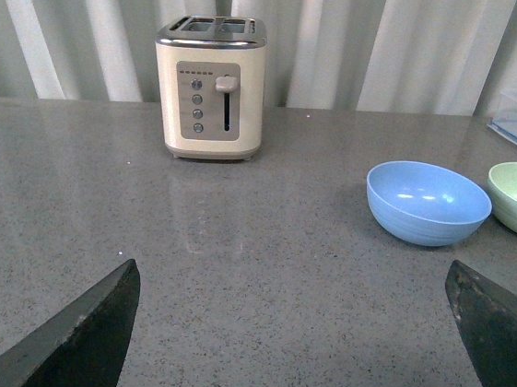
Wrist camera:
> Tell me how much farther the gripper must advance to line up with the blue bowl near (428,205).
approximately 31.2cm
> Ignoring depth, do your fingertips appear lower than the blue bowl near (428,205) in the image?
yes
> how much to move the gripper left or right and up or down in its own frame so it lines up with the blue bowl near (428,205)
right 20.7cm; down 16.8cm
